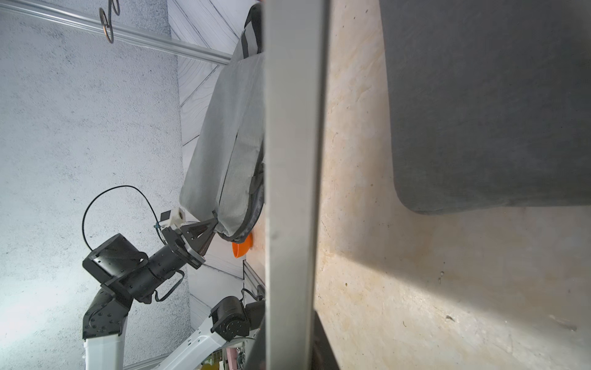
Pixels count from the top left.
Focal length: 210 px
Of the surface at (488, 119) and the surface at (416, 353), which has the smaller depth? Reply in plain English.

The surface at (488, 119) is in front.

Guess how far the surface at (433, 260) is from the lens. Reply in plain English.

The camera is 193 millimeters from the surface at (433, 260).

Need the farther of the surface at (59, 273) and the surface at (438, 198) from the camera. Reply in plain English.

It's the surface at (59, 273).

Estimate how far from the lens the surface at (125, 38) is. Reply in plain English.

Looks like 591 millimeters.

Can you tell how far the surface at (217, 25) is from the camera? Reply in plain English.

The surface at (217, 25) sits about 607 millimeters away.

